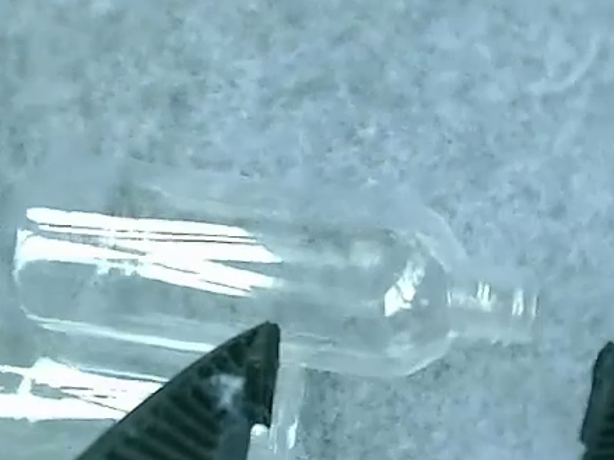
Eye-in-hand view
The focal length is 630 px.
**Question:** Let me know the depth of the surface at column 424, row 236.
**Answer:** 0.160m.

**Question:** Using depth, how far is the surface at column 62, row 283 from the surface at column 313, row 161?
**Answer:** 0.080m.

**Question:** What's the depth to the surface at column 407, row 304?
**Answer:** 0.167m.

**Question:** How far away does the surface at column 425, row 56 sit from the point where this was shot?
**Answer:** 0.148m.

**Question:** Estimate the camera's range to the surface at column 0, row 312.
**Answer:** 0.186m.

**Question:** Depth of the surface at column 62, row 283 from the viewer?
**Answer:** 0.180m.

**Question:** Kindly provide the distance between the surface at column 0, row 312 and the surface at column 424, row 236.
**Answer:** 0.123m.

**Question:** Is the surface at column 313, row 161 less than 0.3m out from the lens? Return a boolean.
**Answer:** True

